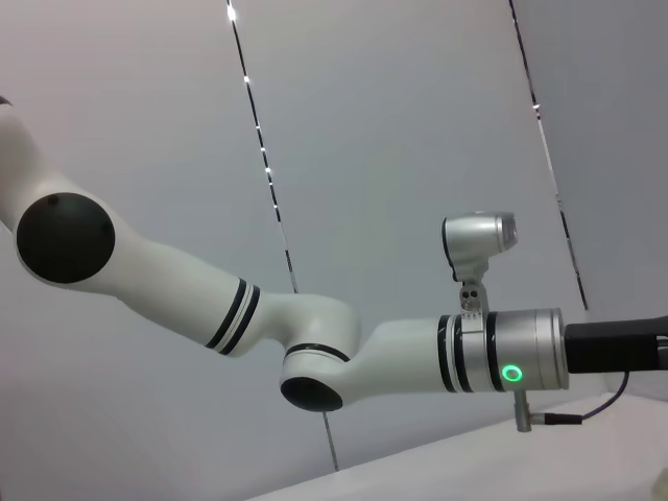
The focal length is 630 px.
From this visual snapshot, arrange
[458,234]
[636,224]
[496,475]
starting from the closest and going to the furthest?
[458,234] → [496,475] → [636,224]

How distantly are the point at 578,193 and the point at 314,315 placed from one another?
507mm

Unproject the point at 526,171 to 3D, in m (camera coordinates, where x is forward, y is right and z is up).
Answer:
(0.924, 0.270, 0.117)

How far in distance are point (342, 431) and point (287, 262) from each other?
0.810 ft

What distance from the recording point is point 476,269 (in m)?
0.483

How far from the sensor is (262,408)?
0.869m

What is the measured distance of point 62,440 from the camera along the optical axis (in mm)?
834

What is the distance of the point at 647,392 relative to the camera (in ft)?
2.743

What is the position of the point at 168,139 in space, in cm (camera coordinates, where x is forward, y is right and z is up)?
(87.9, -23.8, 15.6)

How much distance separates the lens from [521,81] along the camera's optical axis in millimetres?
932

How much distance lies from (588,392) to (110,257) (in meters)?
0.707

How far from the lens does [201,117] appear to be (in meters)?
0.885

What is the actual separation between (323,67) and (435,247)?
0.305 metres

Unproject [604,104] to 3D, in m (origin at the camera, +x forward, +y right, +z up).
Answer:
(0.791, 0.327, 0.182)

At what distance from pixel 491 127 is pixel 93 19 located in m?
0.578

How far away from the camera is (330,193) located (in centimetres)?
89.7

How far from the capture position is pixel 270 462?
2.839 feet

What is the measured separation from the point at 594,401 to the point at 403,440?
10.60 inches

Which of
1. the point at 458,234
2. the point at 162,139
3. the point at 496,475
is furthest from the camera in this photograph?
the point at 162,139

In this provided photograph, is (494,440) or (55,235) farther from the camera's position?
(494,440)

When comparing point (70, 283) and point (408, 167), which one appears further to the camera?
point (408, 167)

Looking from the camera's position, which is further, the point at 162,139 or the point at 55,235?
the point at 162,139

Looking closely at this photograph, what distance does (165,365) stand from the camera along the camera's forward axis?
85.8 centimetres
